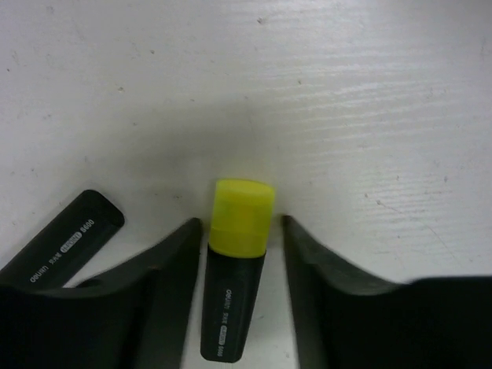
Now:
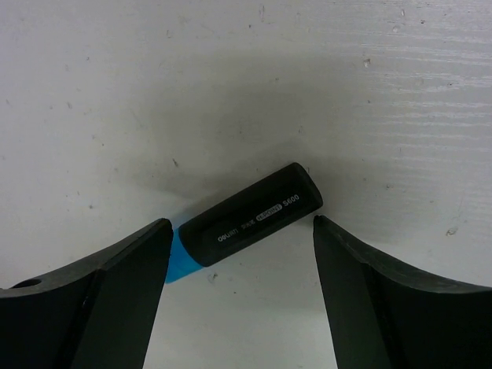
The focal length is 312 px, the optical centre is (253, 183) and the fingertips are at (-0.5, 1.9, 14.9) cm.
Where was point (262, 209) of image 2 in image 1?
[63, 241]
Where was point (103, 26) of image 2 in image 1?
out of view
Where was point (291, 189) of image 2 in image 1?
[83, 216]
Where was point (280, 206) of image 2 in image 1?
[79, 234]
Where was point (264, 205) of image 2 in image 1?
[64, 236]
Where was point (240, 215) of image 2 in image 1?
[46, 251]
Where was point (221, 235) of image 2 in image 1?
[32, 275]
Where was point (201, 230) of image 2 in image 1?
[17, 276]
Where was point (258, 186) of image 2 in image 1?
[58, 219]
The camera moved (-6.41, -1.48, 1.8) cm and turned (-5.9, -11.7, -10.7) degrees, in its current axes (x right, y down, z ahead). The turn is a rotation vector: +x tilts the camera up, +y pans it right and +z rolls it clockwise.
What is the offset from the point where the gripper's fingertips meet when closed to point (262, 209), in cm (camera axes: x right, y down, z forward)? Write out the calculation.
Same point in image 1: (63, 241)
Lens distortion: small
Without the rotation = (63, 241) rotated by (5.9, 11.7, 10.7) degrees = (139, 178)
Disparity in x = 139 - 262 = -123 px
Pixels from centre = 139 - 253 = -114 px
Depth = (focal length * move right - pixels from centre * move ahead) / disparity = (312 * (-6.41) - (-114) * 1.8) / (-123) = (-1999.92 - (-205.2)) / (-123) = -1794.72 / (-123) = 14.6 cm
Right of the camera = (x - centre x) * depth / focal length = (262 - 253) * 14.6 / 312 = 0.4 cm
Down from the camera = (y - centre y) * depth / focal length = (209 - 183) * 14.6 / 312 = 1.2 cm
Offset = (right, down, depth) - fingertips = (0.4, 1.2, 14.6) - (-0.5, 1.9, 14.9) = (0.9, -0.7, -0.3) cm
Would closing now pinch that exact spot? yes
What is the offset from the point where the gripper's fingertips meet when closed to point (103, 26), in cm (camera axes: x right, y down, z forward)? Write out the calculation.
Same point in image 1: out of view, so can't triangulate
Estimated depth ~ 14.1 cm
Right of the camera ~ -6.9 cm
Down from the camera ~ -7.2 cm
Offset = (right, down, depth) - fingertips = (-6.9, -7.2, 14.1) - (-0.5, 1.9, 14.9) = (-6.4, -9.1, -0.8) cm
Would closing now pinch that exact spot? no
